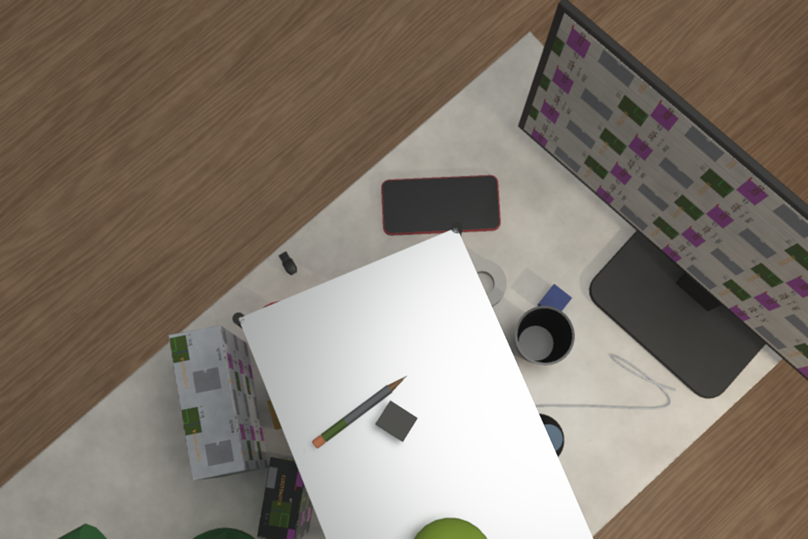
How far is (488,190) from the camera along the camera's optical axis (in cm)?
144.6

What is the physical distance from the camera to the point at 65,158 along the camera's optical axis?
2.291m

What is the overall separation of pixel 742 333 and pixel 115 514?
0.835 meters

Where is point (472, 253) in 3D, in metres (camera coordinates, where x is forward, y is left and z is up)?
(1.441, -0.090, 0.022)

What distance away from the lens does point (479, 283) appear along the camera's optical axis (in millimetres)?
888

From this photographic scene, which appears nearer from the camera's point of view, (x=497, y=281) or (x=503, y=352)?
(x=503, y=352)

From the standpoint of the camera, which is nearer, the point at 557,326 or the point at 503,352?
the point at 503,352

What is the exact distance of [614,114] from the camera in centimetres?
109.5

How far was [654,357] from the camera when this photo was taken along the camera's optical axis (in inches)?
55.65

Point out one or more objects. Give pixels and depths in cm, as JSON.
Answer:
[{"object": "pencil", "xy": [356, 413], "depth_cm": 86.4}, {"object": "phone", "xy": [440, 205], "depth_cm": 144.3}]

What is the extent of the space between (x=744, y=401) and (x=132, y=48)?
57.78 inches

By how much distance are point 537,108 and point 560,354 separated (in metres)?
0.306

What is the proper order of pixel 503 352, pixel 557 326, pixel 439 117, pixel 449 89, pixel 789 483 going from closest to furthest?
pixel 503 352 → pixel 557 326 → pixel 439 117 → pixel 789 483 → pixel 449 89

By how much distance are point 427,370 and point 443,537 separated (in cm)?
13.8

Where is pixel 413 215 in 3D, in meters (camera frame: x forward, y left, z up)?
(1.441, -0.013, 0.072)

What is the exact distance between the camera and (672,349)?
1408 millimetres

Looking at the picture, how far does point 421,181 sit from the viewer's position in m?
1.449

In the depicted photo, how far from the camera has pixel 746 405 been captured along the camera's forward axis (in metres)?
2.198
